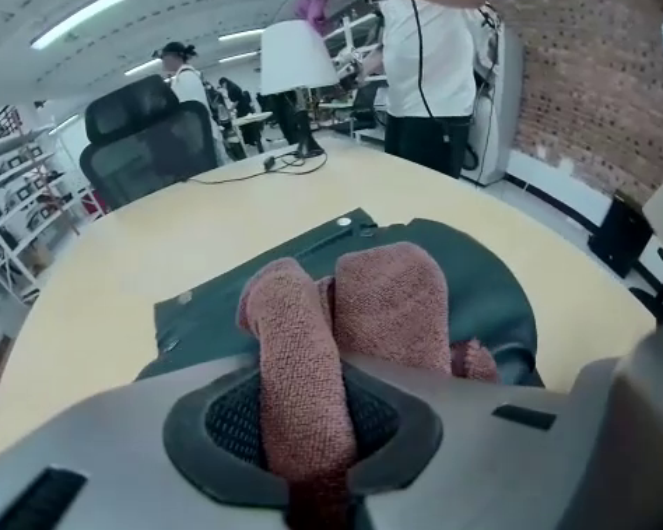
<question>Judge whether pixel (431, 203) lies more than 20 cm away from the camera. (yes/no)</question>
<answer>yes</answer>
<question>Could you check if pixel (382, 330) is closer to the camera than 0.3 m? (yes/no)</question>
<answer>yes</answer>
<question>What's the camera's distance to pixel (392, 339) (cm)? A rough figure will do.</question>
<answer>approximately 11 cm</answer>
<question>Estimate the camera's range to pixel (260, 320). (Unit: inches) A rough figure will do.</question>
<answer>approximately 4 in</answer>
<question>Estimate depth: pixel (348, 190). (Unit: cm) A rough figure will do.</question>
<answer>approximately 40 cm</answer>
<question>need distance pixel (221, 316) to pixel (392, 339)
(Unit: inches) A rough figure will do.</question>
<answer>approximately 6 in</answer>
